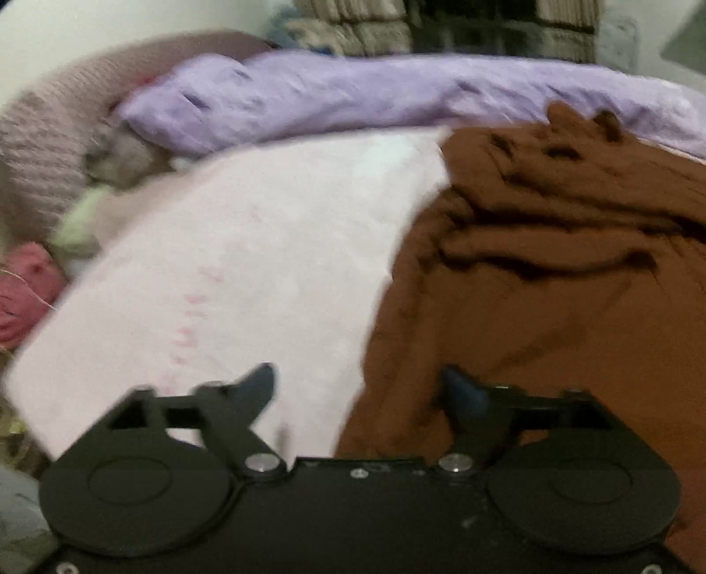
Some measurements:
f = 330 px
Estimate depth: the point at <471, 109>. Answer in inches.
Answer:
19.6in
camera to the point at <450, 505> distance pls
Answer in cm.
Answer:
4.8cm
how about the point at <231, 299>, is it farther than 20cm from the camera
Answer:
Yes
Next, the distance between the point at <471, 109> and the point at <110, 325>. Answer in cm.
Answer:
60.8cm
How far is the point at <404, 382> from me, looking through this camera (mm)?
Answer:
134mm
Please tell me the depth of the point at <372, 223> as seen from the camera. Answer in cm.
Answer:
29.6cm
